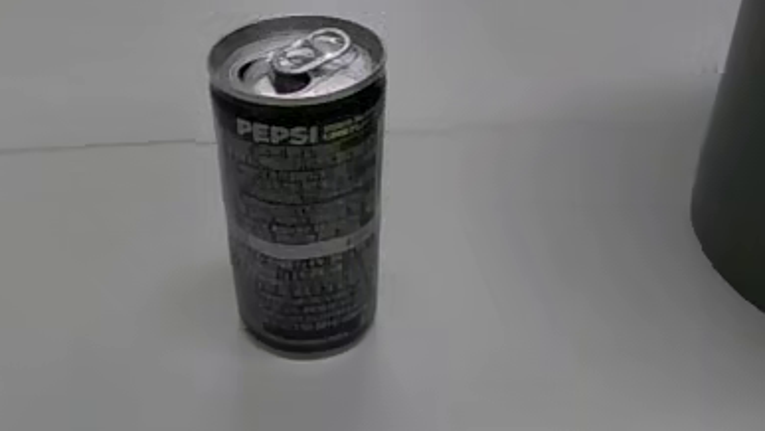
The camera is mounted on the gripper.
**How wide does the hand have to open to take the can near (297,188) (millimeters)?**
~50 mm

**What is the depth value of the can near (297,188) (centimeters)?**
~23.1 cm

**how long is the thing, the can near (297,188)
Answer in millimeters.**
~113 mm

